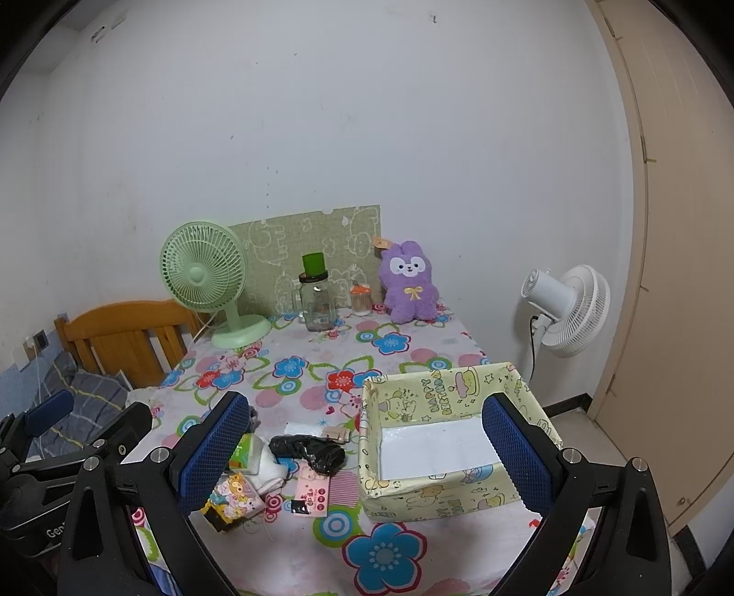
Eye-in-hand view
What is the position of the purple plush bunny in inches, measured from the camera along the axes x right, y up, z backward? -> (4.3, 3.0, -26.6)
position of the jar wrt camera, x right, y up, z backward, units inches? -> (-4.4, 1.0, -26.1)
